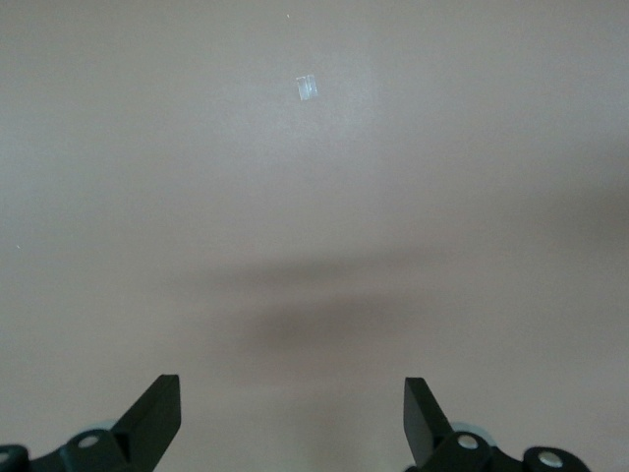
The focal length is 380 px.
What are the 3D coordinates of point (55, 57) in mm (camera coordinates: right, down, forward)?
(-347, -242, 500)

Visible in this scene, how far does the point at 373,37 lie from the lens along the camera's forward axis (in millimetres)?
500

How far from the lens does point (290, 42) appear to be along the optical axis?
500mm

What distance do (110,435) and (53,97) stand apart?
1.840 feet

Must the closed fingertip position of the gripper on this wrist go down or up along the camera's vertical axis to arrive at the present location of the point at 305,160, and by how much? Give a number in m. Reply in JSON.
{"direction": "up", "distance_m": 0.172}

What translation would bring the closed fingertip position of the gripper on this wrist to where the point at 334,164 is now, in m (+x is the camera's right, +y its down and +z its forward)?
(0.034, -0.167, 0.364)

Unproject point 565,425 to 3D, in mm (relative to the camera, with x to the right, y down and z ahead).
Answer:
(396, 295, 602)

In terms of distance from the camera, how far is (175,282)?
0.557 m

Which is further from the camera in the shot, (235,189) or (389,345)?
(389,345)

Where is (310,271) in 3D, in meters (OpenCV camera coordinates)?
(-0.011, 0.046, 0.555)

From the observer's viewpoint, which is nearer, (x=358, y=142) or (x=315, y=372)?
(x=358, y=142)

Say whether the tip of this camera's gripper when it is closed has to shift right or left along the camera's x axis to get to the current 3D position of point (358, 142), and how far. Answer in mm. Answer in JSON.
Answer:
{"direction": "right", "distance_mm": 66}

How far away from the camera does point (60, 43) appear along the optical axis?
0.497 m

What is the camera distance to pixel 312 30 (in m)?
0.498

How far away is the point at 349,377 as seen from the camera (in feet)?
1.919

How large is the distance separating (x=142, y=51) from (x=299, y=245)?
13.12 inches

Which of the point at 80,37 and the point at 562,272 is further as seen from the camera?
the point at 562,272

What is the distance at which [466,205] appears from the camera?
0.540m

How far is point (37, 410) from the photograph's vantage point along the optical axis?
0.591 m

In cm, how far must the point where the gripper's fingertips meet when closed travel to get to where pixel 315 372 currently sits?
44.2

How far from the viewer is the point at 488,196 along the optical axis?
0.538m

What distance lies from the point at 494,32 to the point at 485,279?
33.8cm

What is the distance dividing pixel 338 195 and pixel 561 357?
1.400 ft

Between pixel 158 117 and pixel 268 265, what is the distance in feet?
0.828

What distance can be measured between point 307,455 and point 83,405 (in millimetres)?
361
